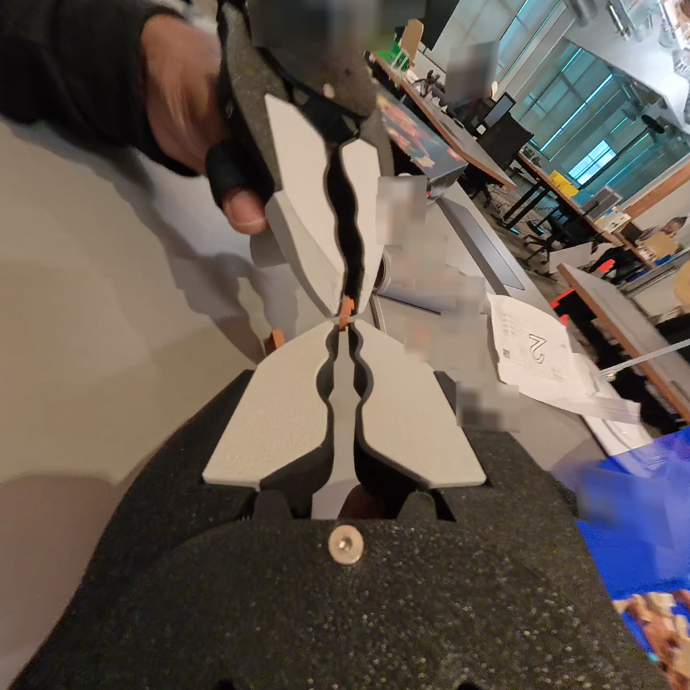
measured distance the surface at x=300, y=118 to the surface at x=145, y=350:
143 millimetres
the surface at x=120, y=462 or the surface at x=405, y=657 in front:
the surface at x=405, y=657
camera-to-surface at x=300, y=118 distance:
128 millimetres
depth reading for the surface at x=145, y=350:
163 millimetres
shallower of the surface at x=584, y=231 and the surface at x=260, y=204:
the surface at x=260, y=204
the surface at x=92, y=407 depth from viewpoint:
138 millimetres
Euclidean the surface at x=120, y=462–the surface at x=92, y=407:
30 millimetres
